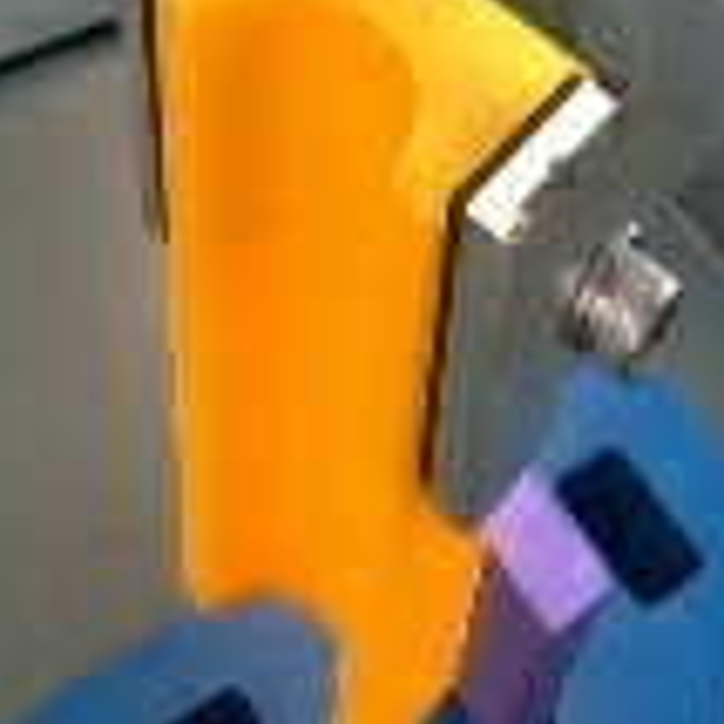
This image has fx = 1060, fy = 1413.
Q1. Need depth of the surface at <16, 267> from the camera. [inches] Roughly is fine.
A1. roughly 17 in

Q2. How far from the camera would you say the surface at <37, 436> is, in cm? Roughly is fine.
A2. roughly 38 cm

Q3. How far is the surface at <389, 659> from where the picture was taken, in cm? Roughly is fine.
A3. roughly 17 cm

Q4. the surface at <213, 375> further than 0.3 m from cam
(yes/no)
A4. no

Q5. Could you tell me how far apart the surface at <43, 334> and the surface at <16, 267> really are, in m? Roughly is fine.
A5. roughly 0.03 m

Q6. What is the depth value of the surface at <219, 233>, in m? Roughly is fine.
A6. roughly 0.15 m

